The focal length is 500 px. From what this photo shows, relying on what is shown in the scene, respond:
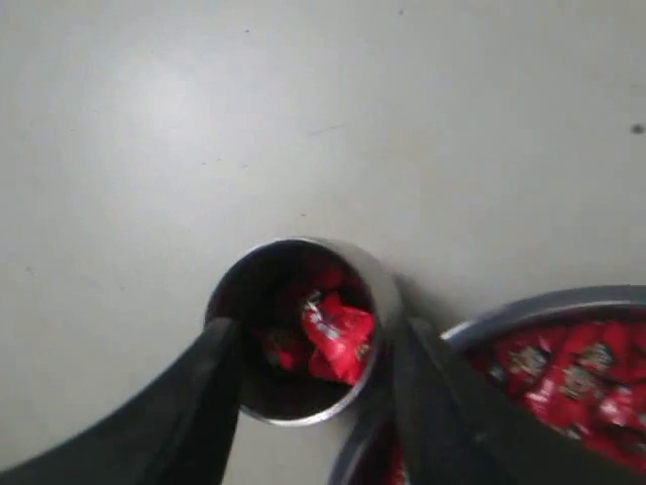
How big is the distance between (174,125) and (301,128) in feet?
0.255

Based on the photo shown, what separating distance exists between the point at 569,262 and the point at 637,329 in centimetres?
3.9

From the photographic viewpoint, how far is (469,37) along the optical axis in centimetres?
24.5

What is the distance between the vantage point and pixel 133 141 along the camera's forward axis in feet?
0.964

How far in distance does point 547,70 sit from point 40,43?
30.4cm

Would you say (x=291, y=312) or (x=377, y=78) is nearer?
(x=291, y=312)

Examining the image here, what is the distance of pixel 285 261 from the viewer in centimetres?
20.4

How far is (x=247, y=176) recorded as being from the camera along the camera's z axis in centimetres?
27.0

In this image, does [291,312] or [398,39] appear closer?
[291,312]

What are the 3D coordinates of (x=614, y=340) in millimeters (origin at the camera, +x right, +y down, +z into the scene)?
(107, 43, 184)

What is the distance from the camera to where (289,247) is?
185mm

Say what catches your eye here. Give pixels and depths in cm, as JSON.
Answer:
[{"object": "shared small steel cup", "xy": [300, 244], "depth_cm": 18.0}]

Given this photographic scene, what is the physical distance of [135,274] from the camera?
0.281 m

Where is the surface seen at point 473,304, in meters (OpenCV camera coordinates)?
(0.070, 0.038, 0.231)

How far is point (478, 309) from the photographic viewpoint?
0.756 ft

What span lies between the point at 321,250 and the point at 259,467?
137 mm

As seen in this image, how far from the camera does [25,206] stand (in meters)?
0.309

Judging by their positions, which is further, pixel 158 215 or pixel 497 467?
pixel 158 215
